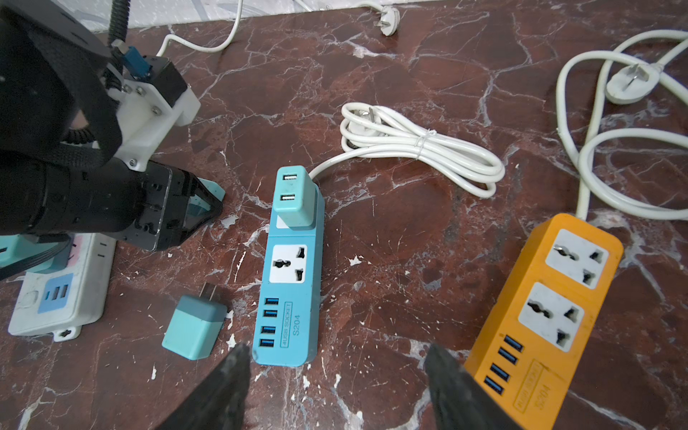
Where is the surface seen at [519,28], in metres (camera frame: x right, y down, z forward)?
(0.250, -0.238, 0.328)

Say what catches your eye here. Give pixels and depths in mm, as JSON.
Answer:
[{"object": "loose teal cube plug", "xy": [192, 329], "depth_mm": 223}, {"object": "blue power strip", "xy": [293, 289], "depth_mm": 218}, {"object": "white plastic power strip", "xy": [89, 282], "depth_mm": 264}, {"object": "orange power strip", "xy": [551, 309], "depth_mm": 181}, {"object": "seated teal plug", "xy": [293, 197], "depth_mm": 200}]

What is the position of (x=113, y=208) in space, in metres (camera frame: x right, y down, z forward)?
(-0.167, -0.006, 0.182)

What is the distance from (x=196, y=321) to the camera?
0.740 ft

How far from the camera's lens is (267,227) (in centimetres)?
28.0

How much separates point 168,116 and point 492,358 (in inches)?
12.21

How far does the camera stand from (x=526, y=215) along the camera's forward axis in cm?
23.8

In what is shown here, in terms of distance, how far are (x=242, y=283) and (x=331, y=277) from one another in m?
0.10

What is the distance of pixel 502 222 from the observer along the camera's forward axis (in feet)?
0.79

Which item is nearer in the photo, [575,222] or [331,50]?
[575,222]

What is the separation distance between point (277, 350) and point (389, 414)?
0.10m

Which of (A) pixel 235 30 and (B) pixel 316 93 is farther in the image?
(A) pixel 235 30

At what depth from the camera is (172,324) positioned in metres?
0.23

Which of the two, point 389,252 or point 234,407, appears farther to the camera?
point 389,252

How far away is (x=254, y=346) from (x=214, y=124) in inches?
11.63

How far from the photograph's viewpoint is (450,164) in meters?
0.24

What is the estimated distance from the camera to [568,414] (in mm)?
181

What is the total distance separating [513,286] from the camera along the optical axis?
0.20 metres
